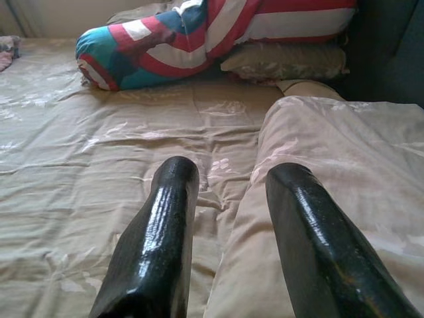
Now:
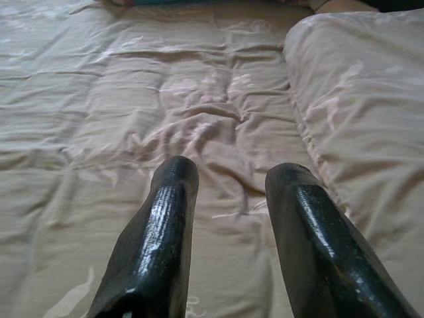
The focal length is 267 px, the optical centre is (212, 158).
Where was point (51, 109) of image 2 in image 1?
[36, 208]
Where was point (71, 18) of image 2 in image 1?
[59, 105]
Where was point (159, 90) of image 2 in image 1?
[143, 179]
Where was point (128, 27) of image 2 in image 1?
[113, 113]
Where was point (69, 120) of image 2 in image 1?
[53, 219]
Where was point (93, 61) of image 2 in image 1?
[79, 151]
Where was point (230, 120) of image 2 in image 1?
[211, 211]
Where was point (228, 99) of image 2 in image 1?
[209, 185]
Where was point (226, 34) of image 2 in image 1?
[205, 116]
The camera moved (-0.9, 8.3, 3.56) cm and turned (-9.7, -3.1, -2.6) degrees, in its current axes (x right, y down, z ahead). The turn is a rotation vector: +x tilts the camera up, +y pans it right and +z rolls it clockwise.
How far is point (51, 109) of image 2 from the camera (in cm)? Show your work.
Same point in image 1: (36, 208)
Lens distortion: small
Without the rotation = (36, 208) rotated by (9.7, 3.1, 2.6) degrees = (57, 154)
Disparity in y = 154 - 109 = 45 px
Pixels from centre = 154 - 158 = -4 px
Depth = (focal length · move down - pixels from centre · move ahead) / disparity = (267 · 8.3 - (-4) · 3.56) / 45 = (2216.1 - (-14.24)) / 45 = 2230.34 / 45 = 49.6 cm
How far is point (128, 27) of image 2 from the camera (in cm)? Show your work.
Same point in image 1: (113, 113)
Lens distortion: small
Without the rotation = (113, 113) rotated by (9.7, 3.1, 2.6) degrees = (128, 62)
Disparity in y = 62 - 27 = 35 px
Pixels from centre = 62 - 158 = -96 px
Depth = (focal length · move down - pixels from centre · move ahead) / disparity = (267 · 8.3 - (-96) · 3.56) / 35 = (2216.1 - (-341.76)) / 35 = 2557.86 / 35 = 73.1 cm
